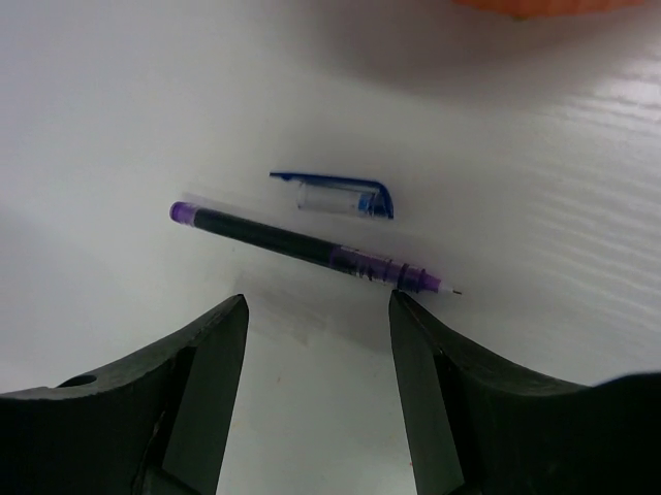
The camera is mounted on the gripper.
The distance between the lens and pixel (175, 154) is 17.8cm.
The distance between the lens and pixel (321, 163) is 15.4cm.
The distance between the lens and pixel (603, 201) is 12.2cm.
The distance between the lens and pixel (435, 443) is 8.4cm.
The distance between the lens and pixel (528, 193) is 13.0cm.
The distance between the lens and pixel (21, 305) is 24.1cm.
